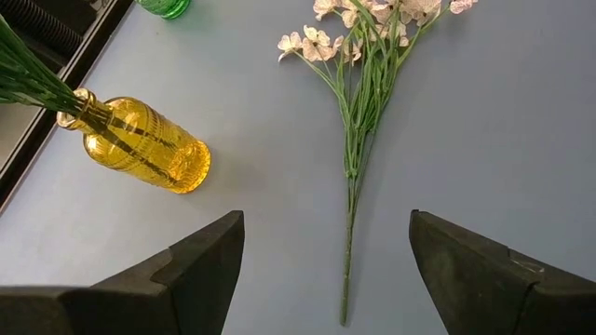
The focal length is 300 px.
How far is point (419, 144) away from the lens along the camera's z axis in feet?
0.81

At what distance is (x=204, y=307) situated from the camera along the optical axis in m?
0.07

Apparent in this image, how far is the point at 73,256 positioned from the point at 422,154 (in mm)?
400

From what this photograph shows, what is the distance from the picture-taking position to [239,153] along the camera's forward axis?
0.31 metres

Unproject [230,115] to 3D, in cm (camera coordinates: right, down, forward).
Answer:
(-7.8, -6.0, 33.3)

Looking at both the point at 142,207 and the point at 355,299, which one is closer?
the point at 355,299

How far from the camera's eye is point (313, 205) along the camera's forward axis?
0.869 ft

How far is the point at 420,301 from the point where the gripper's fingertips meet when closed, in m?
0.15

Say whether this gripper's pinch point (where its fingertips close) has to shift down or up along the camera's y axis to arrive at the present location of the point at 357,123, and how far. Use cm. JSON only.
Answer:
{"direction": "up", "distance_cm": 5.9}

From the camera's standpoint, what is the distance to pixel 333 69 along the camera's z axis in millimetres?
300

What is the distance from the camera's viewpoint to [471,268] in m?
0.07

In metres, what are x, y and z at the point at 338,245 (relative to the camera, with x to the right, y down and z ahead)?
(0.031, 0.061, 0.246)

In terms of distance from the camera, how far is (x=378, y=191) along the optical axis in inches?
9.78

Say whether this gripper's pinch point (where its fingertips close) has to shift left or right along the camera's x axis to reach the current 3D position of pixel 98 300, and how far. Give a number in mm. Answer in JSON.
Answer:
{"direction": "left", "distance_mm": 38}

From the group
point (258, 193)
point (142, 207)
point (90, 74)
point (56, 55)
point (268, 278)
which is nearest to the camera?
point (268, 278)

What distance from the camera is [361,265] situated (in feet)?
0.77

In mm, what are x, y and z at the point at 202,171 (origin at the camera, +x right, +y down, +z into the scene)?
(-102, 2, 313)

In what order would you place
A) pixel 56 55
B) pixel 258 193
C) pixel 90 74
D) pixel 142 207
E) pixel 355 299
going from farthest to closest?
pixel 56 55, pixel 90 74, pixel 142 207, pixel 258 193, pixel 355 299

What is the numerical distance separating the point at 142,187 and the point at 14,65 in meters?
0.18

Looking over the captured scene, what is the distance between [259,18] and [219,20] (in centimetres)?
6.4

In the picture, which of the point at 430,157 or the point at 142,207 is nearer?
the point at 430,157

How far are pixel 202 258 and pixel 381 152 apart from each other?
0.21m

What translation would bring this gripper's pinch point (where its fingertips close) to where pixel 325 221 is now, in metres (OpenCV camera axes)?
(0.011, 0.025, 0.147)

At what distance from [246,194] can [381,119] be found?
0.14 m

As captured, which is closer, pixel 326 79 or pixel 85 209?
pixel 326 79

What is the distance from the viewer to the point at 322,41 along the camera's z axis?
0.28 m

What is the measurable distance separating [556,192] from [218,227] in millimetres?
231
